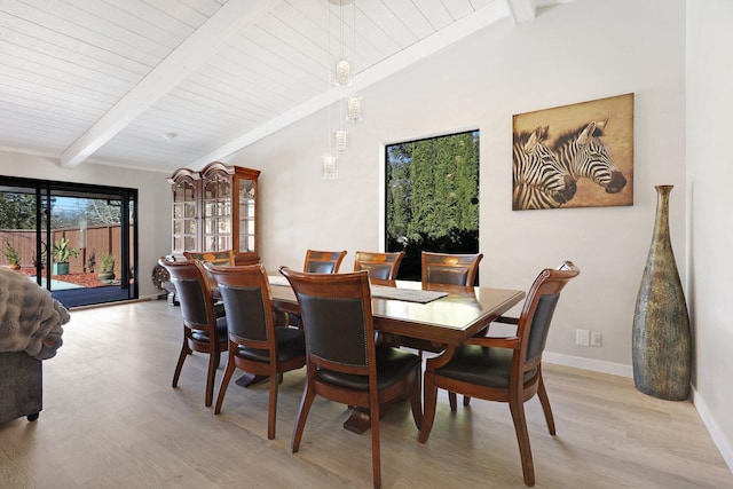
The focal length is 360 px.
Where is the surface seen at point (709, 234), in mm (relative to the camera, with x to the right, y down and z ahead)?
(1952, -59, 2064)

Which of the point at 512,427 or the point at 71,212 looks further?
the point at 71,212

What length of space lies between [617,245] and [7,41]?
5027mm

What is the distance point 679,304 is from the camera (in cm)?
239

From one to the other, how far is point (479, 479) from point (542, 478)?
287 mm

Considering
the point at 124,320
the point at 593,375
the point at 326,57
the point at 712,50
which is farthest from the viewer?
the point at 124,320

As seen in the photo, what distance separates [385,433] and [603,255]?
87.5 inches

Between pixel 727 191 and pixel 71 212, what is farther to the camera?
pixel 71 212

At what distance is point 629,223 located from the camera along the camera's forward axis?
2.80 meters

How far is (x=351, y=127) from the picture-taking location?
4.35 meters

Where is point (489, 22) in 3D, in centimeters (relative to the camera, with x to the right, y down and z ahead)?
(113, -204, 334)

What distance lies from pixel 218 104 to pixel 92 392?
3237 mm

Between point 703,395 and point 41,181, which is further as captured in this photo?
point 41,181

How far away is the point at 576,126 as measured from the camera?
117 inches

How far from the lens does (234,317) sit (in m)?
2.09

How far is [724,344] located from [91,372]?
418cm

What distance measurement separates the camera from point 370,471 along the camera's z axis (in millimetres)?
1692

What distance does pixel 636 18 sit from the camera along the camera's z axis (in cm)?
276

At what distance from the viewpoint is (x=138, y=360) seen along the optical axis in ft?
10.4

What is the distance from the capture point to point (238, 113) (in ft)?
15.1

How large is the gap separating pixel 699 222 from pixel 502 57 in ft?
6.77

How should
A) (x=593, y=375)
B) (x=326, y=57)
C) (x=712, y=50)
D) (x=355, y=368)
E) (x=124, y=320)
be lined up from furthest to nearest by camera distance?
(x=124, y=320)
(x=326, y=57)
(x=593, y=375)
(x=712, y=50)
(x=355, y=368)

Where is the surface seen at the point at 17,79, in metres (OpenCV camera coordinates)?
(-3.13, -1.48, 3.26)
